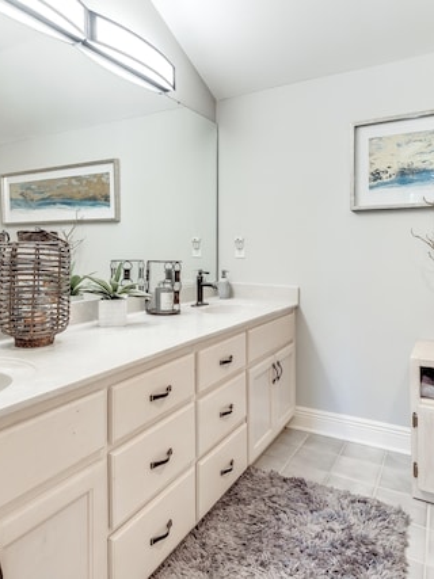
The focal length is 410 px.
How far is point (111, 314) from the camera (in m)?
1.688
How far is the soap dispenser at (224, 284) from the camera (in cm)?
266.2
